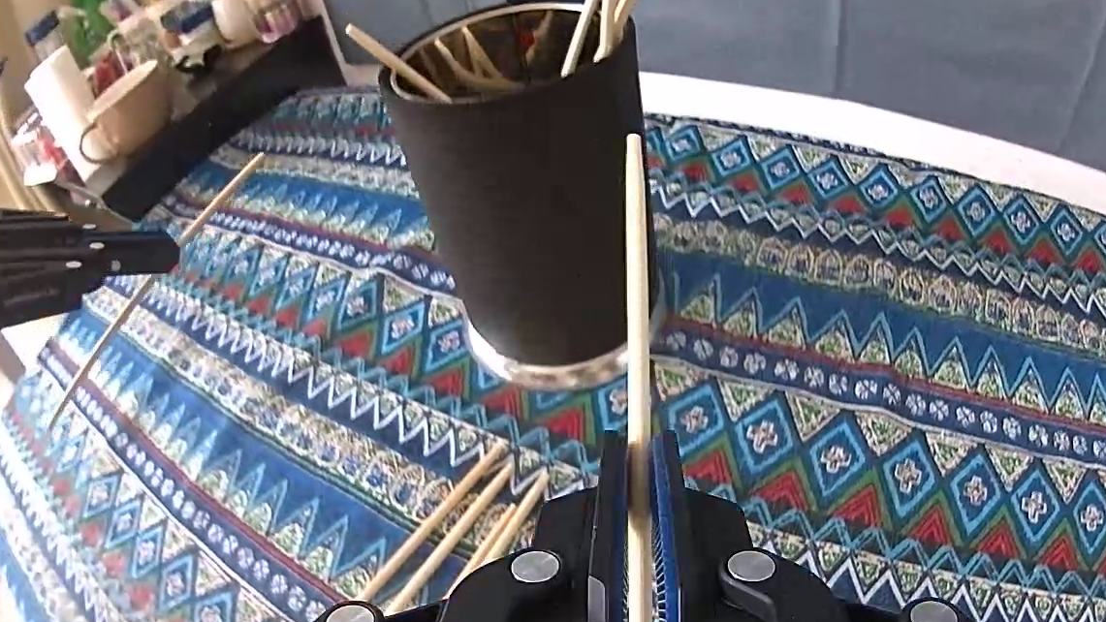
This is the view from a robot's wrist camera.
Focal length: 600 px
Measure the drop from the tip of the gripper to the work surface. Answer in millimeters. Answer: 132 mm
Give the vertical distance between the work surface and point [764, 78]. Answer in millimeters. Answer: 15 mm
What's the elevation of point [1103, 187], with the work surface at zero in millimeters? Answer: 0 mm
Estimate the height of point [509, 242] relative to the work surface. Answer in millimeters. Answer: 94 mm
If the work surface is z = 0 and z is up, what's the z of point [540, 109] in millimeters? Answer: 151 mm
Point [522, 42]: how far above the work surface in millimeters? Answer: 140 mm
